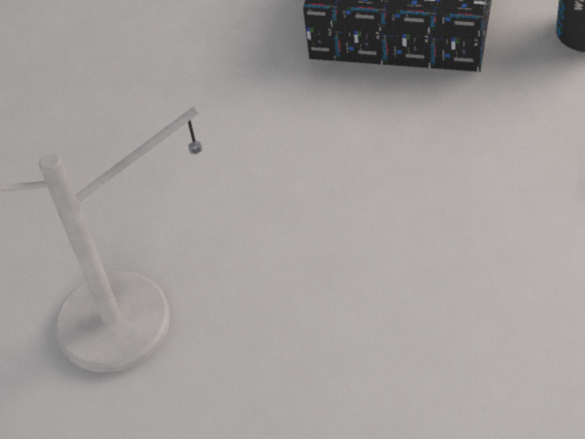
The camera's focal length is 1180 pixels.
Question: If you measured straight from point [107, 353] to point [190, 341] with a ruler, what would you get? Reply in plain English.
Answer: I'd say 2.9 inches.

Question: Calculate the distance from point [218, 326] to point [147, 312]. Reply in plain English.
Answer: It comes to 2.6 inches.

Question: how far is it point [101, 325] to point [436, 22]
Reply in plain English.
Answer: About 17.6 inches, straight-line.

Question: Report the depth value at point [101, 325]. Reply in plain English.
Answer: Looks like 41.7 inches.

